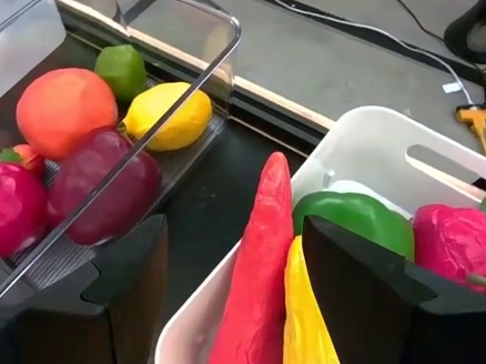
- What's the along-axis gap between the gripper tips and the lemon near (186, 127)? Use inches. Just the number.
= 7.1
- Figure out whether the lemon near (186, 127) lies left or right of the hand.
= left
